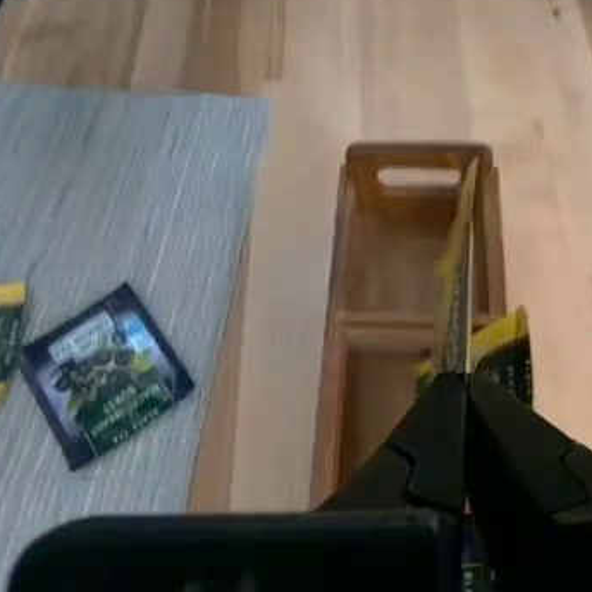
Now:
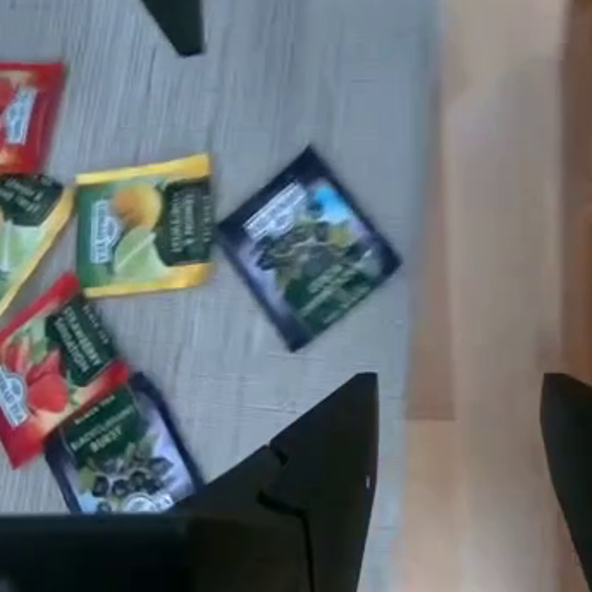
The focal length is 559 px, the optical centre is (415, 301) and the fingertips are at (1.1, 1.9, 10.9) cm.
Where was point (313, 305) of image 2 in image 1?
[104, 425]
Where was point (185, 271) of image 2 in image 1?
out of view
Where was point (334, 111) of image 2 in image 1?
[154, 256]
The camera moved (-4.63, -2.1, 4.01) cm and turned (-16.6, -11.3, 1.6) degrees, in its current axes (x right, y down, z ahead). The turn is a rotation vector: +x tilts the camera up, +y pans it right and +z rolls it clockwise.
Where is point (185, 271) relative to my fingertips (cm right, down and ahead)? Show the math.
Match in image 1: out of view, so can't triangulate
Depth by eye ≈ 26.7 cm
Right of the camera = (x - centre x) * depth / focal length = (185 - 415) * 26.7 / 559 = -11.0 cm
Down from the camera = (y - centre y) * depth / focal length = (271 - 301) * 26.7 / 559 = -1.4 cm
Offset = (right, down, depth) - fingertips = (-11.0, -1.4, 26.7) - (1.1, 1.9, 10.9) = (-12.1, -3.3, 15.8) cm
Between the fingers? no
